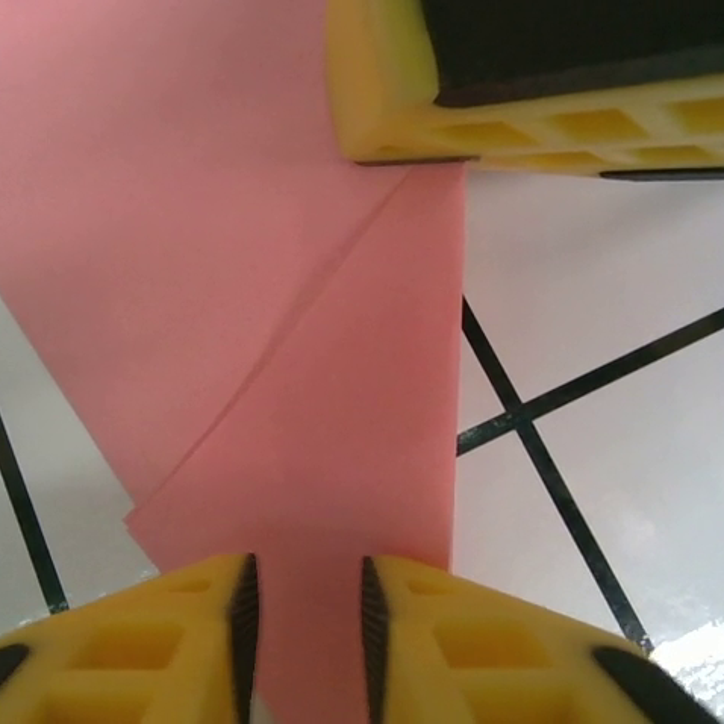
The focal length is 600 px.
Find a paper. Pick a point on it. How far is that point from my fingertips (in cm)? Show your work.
Where the fingertips would meet: at (310, 582), depth ≈ 9.4 cm
Paper: at (235, 299), depth ≈ 12.2 cm
Forward = object depth − fingertip depth = 12.2 − 9.4 = 2.8 cm
Right of the fingertips ≈ -1.5 cm
Down from the fingertips ≈ -4.7 cm
Distance = √(forward² + right² + down²) = √(2.8² + (-1.5)² + (-4.7)²) = 5.7 cm
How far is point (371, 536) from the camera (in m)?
0.114
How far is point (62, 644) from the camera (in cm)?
6.6
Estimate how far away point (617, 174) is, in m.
0.083
